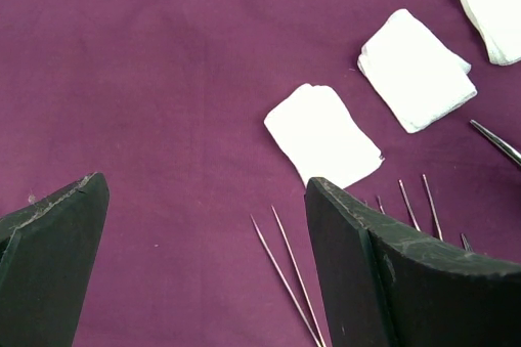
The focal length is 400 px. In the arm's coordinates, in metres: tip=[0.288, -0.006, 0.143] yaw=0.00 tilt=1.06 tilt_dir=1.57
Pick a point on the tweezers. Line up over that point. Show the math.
Tweezers: at (315, 333)
Going straight down, the gripper lands at: (212, 196)
Offset right in the image ≈ 0.067 m
Offset up in the image ≈ -0.089 m
Image right, in the arm's axes = (cos(yaw), sin(yaw)) = (cos(0.00), sin(0.00)) = (1.000, 0.000)
Image up, in the arm's axes = (-sin(yaw), cos(yaw)) = (0.000, 1.000)
Move = offset right * image right + offset up * image up = 0.067 * (1.000, 0.000) + (-0.089) * (0.000, 1.000) = (0.067, -0.089) m
Target = tip + move = (0.288, -0.006) + (0.067, -0.089) = (0.355, -0.095) m
Length of the move = sqrt(0.067^2 + (-0.089)^2) = 0.111 m
Lined up to begin with (within 0.02 m)? 0.111 >= 0.02, so no
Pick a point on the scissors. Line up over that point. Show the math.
Scissors: at (518, 159)
Going straight down, the gripper lands at: (212, 196)
Offset right in the image ≈ 0.210 m
Offset up in the image ≈ 0.025 m
Image right, in the arm's axes = (cos(yaw), sin(yaw)) = (cos(0.00), sin(0.00)) = (1.000, 0.000)
Image up, in the arm's axes = (-sin(yaw), cos(yaw)) = (0.000, 1.000)
Move = offset right * image right + offset up * image up = 0.210 * (1.000, 0.000) + 0.025 * (0.000, 1.000) = (0.210, 0.025) m
Target = tip + move = (0.288, -0.006) + (0.210, 0.025) = (0.498, 0.019) m
Length of the move = sqrt(0.210^2 + 0.025^2) = 0.211 m
Lined up to begin with (within 0.02 m)? 0.211 >= 0.02, so no
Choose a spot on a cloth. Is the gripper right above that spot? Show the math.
Cloth: at (421, 79)
Going straight down, the gripper lands at: (212, 196)
Offset right in the image ≈ 0.142 m
Offset up in the image ≈ 0.078 m
Image right, in the arm's axes = (cos(yaw), sin(yaw)) = (cos(0.00), sin(0.00)) = (1.000, 0.000)
Image up, in the arm's axes = (-sin(yaw), cos(yaw)) = (0.000, 1.000)
Move = offset right * image right + offset up * image up = 0.142 * (1.000, 0.000) + 0.078 * (0.000, 1.000) = (0.142, 0.078) m
Target = tip + move = (0.288, -0.006) + (0.142, 0.078) = (0.430, 0.072) m
Length of the move = sqrt(0.142^2 + 0.078^2) = 0.162 m
Lined up (within 0.02 m)? 0.162 >= 0.02, so no
